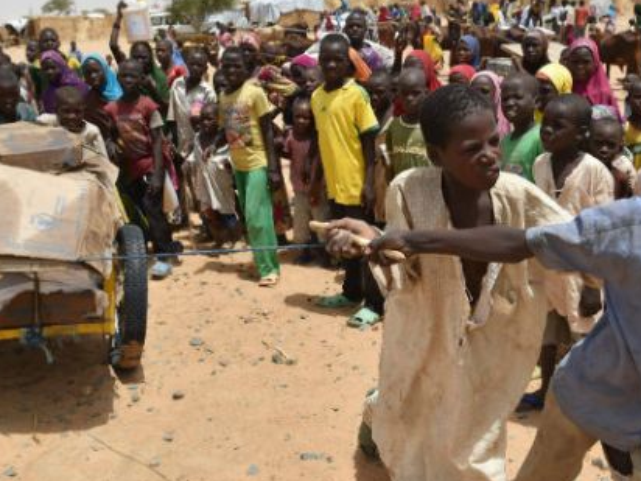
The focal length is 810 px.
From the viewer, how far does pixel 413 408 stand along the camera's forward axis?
315 cm

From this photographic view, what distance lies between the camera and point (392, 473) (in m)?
3.26

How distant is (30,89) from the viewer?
10.6 meters

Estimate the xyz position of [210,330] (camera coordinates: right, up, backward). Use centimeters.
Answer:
(-78, -64, -583)

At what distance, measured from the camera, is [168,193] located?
23.0ft

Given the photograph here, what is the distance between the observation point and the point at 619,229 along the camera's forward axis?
2.09 metres

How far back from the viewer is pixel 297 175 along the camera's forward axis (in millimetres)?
6792

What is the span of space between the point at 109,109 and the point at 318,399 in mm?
3439

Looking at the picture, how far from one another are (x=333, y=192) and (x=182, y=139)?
214 centimetres

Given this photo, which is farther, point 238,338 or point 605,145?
point 238,338

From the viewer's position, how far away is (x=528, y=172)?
4.54 meters

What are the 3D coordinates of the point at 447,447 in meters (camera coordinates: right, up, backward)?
(0.48, -0.79, -3.04)

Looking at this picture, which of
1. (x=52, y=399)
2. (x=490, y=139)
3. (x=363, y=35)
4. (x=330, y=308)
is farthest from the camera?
(x=363, y=35)

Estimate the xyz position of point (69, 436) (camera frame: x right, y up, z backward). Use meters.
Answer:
(-1.33, -1.04, -4.38)

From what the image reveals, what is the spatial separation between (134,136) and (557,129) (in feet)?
12.7

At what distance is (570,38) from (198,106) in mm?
12521

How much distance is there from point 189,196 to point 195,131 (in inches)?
33.2

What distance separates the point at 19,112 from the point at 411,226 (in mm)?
4169

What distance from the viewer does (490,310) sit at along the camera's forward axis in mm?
2922

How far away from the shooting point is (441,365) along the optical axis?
3015mm

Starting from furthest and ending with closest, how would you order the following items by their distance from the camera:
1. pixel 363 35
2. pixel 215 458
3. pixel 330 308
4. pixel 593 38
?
pixel 593 38 > pixel 363 35 > pixel 330 308 > pixel 215 458

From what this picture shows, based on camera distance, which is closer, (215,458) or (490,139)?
(490,139)

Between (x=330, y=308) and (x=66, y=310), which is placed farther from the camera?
(x=330, y=308)
